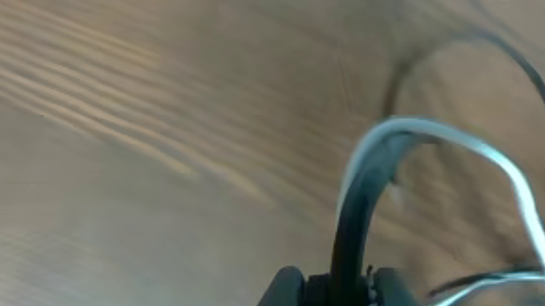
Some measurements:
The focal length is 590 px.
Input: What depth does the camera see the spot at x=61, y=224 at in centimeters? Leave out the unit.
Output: 43.3
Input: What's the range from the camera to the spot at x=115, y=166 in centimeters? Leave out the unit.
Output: 44.6
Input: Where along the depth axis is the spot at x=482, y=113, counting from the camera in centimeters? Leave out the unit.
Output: 48.6
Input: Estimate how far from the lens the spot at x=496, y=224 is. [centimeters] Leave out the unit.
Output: 46.4
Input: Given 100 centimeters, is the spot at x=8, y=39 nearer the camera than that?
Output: Yes
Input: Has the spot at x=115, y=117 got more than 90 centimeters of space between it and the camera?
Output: No
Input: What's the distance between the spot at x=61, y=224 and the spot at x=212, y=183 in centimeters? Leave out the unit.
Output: 10.6
